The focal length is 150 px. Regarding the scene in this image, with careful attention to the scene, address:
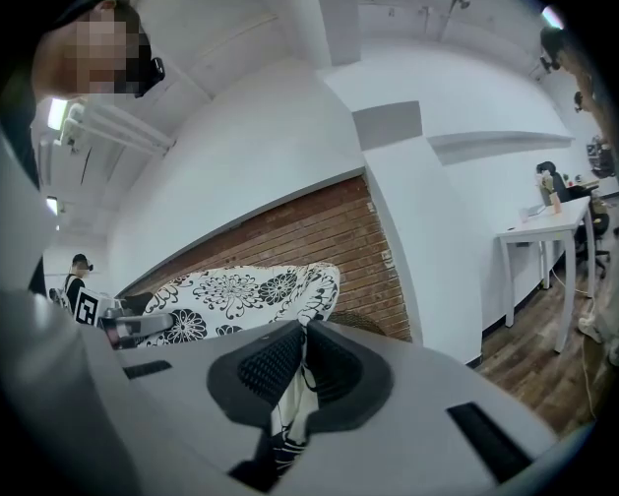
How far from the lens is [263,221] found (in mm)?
1062

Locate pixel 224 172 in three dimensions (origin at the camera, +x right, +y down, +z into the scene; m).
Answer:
(-0.654, -0.587, 0.992)

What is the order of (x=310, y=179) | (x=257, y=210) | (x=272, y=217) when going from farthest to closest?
(x=272, y=217) → (x=257, y=210) → (x=310, y=179)

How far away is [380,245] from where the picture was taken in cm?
88.7

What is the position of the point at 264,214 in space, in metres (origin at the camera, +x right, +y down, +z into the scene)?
(-0.335, -0.252, 1.063)

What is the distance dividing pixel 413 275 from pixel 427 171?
1.867ft

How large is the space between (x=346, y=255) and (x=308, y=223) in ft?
1.072

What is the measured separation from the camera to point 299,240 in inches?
39.35

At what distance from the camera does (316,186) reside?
0.878 m

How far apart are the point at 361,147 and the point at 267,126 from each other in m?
0.744

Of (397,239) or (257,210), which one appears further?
(257,210)

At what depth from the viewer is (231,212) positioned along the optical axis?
3.148 ft

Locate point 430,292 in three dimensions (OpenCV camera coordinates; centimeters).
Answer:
(62.3, 22.9, 63.0)

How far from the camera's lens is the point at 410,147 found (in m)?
0.669

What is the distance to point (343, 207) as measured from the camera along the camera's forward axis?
94.3 cm

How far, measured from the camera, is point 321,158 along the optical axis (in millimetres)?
831

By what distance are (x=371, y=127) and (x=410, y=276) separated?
2.643 ft

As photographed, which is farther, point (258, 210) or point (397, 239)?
point (258, 210)

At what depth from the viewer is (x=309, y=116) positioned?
33.61 inches

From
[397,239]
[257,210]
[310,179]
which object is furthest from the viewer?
[257,210]

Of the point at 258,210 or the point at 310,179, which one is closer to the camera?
the point at 310,179

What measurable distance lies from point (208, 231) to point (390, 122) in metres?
1.394

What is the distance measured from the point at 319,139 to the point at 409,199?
65.8cm
